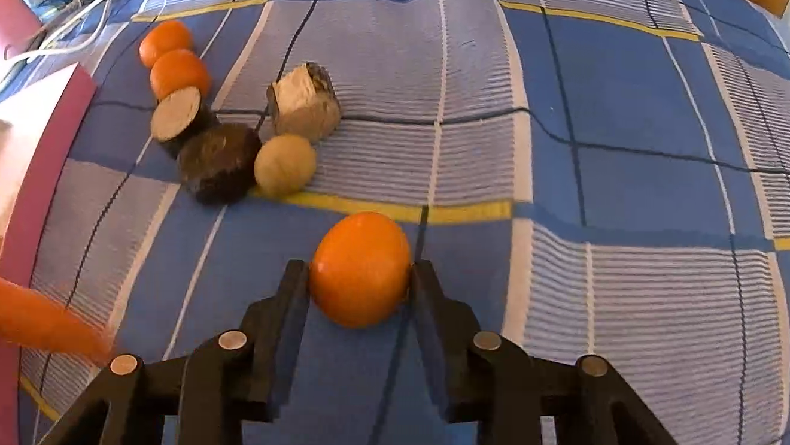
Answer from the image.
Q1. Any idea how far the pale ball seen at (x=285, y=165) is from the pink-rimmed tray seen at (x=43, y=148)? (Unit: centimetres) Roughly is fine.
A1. 19 cm

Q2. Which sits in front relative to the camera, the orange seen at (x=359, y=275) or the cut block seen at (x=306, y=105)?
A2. the orange

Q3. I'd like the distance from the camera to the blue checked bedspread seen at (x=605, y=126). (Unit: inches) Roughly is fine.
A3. 6 in

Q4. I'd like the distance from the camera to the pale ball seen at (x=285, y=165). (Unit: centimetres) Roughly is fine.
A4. 16 cm

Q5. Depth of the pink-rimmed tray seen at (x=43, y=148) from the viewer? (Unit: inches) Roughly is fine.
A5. 7 in

